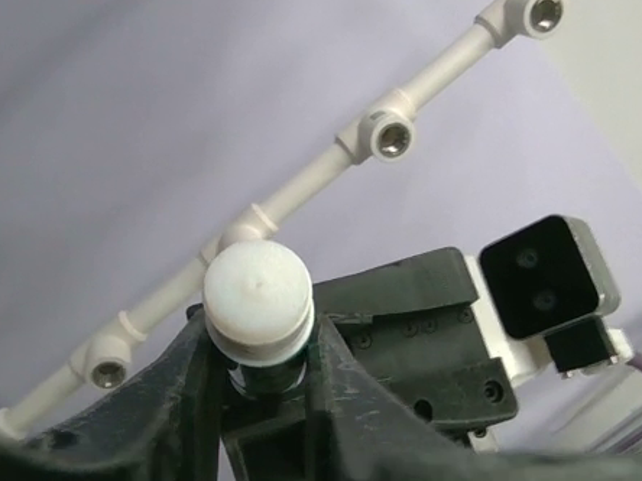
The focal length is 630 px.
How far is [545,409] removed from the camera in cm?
92.8

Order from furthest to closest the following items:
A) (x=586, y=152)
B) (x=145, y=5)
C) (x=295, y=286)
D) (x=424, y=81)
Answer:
1. (x=586, y=152)
2. (x=145, y=5)
3. (x=424, y=81)
4. (x=295, y=286)

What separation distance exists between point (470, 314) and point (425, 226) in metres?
0.631

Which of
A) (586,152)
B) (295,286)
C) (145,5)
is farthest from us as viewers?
(586,152)

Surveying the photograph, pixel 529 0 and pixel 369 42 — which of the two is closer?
pixel 529 0

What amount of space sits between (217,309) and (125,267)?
0.768 m

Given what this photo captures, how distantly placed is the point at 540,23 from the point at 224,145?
44.6cm

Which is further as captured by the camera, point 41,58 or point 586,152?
point 586,152

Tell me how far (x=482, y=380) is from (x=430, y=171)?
2.164 ft

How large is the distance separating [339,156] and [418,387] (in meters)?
0.329

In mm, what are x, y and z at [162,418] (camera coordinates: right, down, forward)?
(-22, 24, 83)

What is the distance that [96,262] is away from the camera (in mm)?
829

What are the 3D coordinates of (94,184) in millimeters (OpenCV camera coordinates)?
(-301, -75, 817)

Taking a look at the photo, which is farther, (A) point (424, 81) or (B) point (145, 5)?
(B) point (145, 5)

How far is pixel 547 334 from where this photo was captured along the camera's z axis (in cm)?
25.3

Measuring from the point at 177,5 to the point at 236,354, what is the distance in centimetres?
77.7

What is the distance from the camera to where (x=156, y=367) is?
0.105 metres

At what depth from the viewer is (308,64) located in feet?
2.676

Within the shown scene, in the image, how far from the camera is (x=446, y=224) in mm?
867

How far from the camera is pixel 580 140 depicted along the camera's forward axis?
2.871 ft

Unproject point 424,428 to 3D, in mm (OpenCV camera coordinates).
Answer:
(14, 25, 84)

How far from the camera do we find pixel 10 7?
2.583 feet

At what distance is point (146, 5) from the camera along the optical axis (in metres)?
0.795
